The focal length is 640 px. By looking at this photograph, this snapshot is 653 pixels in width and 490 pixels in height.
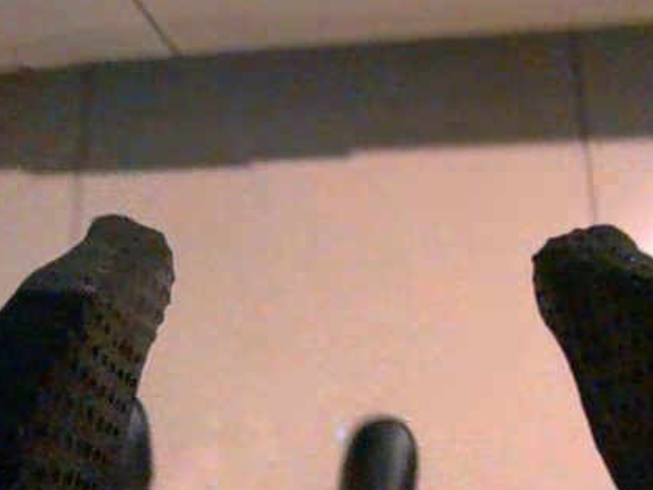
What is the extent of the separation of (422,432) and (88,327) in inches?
23.32

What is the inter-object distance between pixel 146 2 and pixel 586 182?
46.3cm

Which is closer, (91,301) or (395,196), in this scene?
(91,301)

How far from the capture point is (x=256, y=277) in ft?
2.198

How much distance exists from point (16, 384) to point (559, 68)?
0.701 m

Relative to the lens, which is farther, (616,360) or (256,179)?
(256,179)

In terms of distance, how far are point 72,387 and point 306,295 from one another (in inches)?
23.37

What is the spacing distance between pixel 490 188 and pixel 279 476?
357mm

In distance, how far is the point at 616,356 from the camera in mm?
81

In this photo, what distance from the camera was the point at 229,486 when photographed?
0.639m

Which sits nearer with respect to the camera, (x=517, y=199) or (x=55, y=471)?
(x=55, y=471)

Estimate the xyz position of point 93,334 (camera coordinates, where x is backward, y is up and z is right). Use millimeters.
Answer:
(-73, -10, -27)

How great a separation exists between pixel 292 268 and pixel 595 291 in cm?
58.6

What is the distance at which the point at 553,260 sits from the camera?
9.6 centimetres

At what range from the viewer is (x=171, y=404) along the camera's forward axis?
65.6 centimetres

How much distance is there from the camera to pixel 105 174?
710 mm

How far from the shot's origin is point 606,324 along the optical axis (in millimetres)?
83

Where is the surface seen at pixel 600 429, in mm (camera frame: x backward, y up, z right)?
(-86, -24, 36)

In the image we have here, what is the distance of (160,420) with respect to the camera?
2.149 ft

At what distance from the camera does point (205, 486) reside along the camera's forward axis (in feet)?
2.104

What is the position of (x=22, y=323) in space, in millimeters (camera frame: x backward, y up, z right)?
(-70, -9, -34)
